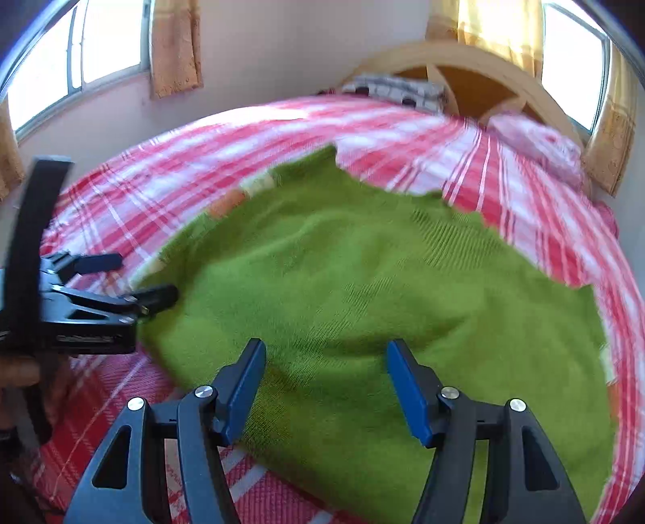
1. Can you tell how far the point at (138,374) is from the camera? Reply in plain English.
From the lens, the point at (138,374) is about 117 millimeters away.
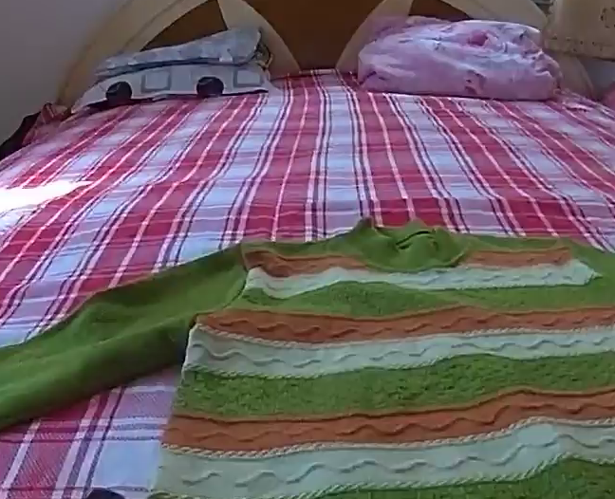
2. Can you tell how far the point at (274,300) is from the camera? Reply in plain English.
From the lens, the point at (274,300) is about 500 millimeters away.
